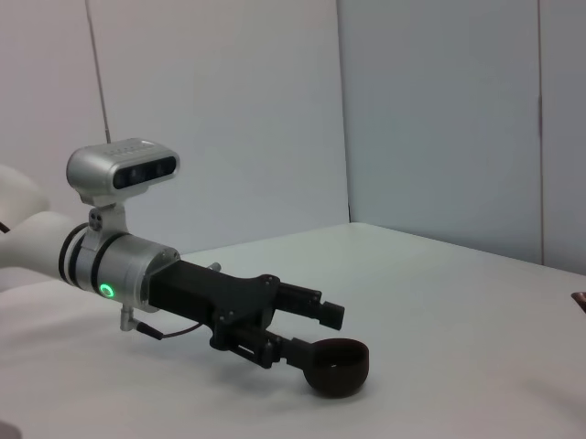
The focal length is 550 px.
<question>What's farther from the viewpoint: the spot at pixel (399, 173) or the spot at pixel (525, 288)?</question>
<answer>I'd go with the spot at pixel (399, 173).</answer>
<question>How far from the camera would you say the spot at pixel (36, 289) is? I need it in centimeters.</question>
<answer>About 75.5 cm from the camera.</answer>
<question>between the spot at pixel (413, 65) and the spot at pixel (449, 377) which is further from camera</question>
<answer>It would be the spot at pixel (413, 65).</answer>
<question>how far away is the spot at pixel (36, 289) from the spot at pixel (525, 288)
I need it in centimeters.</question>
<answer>My estimate is 61.8 cm.</answer>
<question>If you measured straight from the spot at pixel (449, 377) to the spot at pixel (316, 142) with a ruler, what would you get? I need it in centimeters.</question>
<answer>That's roughly 59.9 cm.</answer>
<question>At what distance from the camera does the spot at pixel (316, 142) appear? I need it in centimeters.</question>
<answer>Looks like 96.3 cm.</answer>
